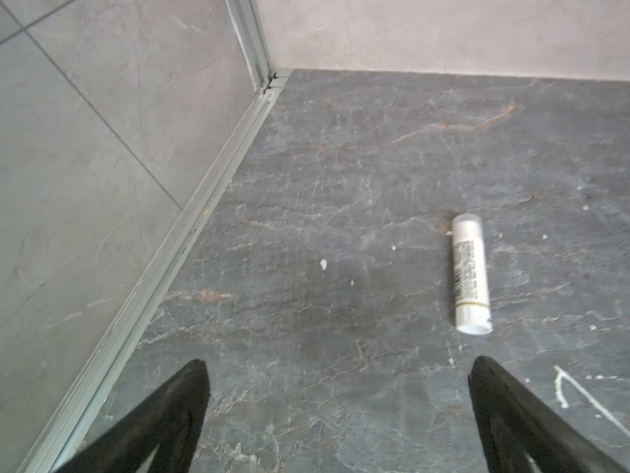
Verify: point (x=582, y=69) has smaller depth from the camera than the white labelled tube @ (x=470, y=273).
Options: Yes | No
No

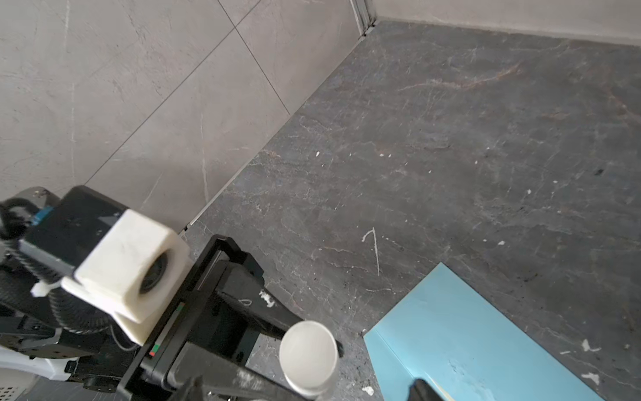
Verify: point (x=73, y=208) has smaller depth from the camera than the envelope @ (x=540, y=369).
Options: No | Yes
Yes

